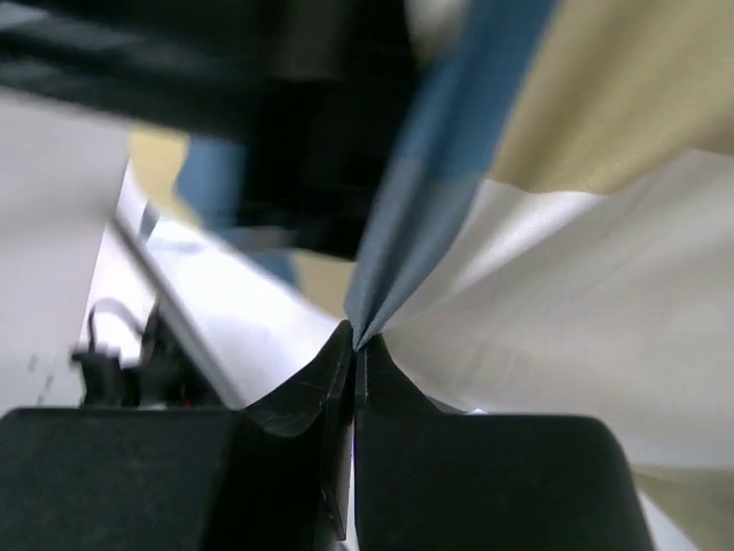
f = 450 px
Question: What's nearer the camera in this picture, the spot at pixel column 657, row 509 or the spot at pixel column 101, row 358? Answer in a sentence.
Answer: The spot at pixel column 657, row 509 is closer to the camera.

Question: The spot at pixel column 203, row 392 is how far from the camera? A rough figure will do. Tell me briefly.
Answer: Looks like 21 in.

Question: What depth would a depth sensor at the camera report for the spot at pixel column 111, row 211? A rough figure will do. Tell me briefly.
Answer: Maybe 27 in.

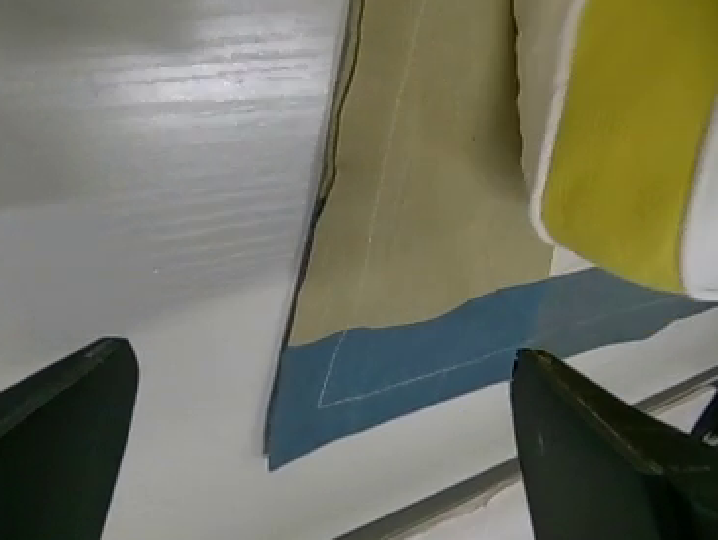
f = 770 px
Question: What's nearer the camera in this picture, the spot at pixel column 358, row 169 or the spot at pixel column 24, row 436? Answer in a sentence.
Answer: The spot at pixel column 24, row 436 is closer to the camera.

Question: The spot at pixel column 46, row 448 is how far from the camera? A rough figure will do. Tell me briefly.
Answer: Looks like 4 in.

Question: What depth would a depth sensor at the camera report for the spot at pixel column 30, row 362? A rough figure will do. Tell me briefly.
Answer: Maybe 7 in.

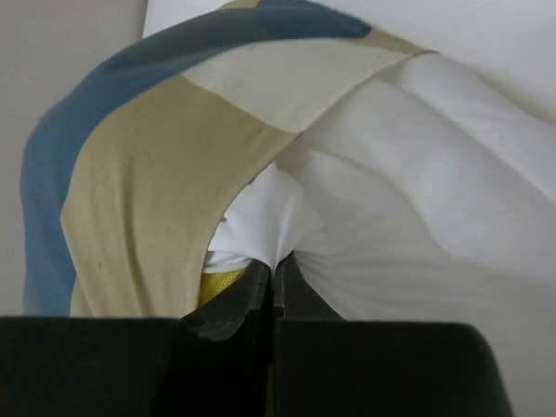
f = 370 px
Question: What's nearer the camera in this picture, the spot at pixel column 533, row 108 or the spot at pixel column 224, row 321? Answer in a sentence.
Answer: The spot at pixel column 224, row 321 is closer to the camera.

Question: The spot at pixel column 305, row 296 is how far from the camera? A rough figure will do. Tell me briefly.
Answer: Looks like 4 in.

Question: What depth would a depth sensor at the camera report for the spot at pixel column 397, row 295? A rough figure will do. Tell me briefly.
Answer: Maybe 9 in.

